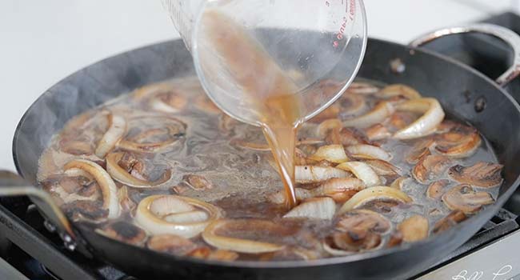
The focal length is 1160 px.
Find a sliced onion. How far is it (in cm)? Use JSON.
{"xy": [173, 207], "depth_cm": 78.8}
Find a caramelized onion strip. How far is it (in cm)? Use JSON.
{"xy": [102, 184], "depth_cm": 81.6}
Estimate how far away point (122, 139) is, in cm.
89.1
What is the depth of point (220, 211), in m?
0.795
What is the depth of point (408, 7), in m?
1.180
